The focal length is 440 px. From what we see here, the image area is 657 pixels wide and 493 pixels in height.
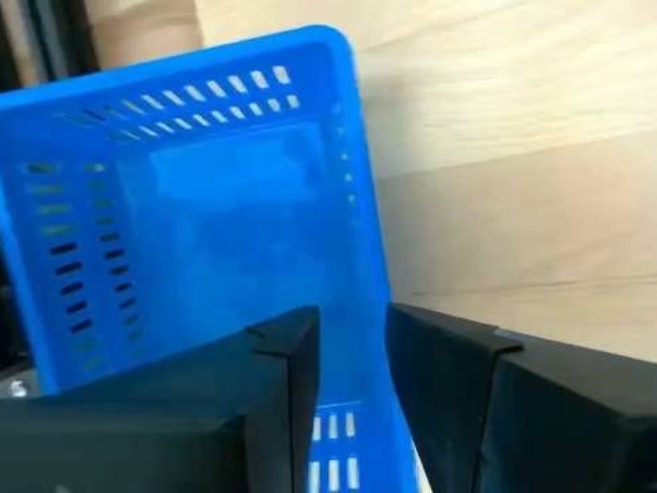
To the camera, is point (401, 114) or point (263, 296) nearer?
point (401, 114)

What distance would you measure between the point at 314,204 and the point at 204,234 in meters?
0.053

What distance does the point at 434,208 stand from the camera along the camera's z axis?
0.180 m

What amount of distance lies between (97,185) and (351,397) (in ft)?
0.479

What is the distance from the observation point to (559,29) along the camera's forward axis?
15.3cm

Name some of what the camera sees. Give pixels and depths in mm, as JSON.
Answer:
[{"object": "blue basket", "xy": [193, 206], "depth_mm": 201}]

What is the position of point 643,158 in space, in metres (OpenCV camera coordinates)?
(0.104, -0.029, 0.151)

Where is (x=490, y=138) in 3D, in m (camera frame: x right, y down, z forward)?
(0.060, -0.040, 0.167)

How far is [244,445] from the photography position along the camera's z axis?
0.035 metres

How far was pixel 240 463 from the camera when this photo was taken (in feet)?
0.116

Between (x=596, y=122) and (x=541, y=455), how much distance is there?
0.143 meters

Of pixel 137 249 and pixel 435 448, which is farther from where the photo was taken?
pixel 137 249

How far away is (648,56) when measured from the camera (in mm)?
145

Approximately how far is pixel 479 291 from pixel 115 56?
0.696ft

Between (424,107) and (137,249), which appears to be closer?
(424,107)

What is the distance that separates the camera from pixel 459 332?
0.071 m

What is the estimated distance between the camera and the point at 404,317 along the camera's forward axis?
9.0 cm

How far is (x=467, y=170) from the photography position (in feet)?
0.566
